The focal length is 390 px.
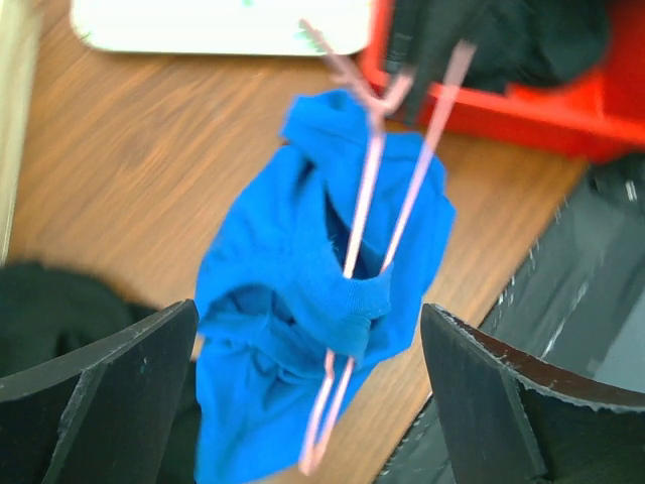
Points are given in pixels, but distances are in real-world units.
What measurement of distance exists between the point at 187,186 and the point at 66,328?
6.35 inches

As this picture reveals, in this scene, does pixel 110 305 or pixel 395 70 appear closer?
pixel 395 70

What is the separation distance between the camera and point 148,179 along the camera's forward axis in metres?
0.382

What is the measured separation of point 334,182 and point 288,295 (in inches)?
4.16

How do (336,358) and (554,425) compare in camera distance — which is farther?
(336,358)

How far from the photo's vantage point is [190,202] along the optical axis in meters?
0.380

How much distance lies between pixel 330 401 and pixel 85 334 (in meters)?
0.209

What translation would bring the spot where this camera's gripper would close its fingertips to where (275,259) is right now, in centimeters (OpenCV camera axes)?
(-3.6, -1.2, 17.9)

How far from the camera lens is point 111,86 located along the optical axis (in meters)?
0.401

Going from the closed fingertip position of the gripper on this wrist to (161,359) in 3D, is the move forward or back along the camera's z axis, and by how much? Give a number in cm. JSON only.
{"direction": "back", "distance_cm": 3.3}

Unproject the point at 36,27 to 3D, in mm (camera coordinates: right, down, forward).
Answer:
(-305, -227, 406)

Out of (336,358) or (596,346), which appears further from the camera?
(596,346)

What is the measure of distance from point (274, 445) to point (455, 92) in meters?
0.330

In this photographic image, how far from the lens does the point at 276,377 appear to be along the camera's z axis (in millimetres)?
312

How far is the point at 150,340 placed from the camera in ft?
0.351

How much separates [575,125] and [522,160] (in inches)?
3.03

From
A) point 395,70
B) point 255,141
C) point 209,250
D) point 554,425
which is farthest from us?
point 255,141

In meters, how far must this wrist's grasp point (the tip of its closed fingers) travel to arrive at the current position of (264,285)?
0.179

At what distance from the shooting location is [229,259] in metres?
0.340

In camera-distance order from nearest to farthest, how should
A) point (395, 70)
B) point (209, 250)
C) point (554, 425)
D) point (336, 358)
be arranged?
point (554, 425)
point (395, 70)
point (336, 358)
point (209, 250)

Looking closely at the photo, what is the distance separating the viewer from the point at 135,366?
0.324 feet

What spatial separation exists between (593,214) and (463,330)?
0.380 metres

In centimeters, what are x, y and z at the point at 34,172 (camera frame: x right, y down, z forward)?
(-28.5, -7.0, 37.6)

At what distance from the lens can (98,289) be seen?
0.330 m

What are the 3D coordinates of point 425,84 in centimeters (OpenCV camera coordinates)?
(4.4, -7.3, 17.8)

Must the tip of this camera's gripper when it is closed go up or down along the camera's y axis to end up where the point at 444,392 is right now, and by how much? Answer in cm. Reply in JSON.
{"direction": "down", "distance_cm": 1.9}

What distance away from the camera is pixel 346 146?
341 mm
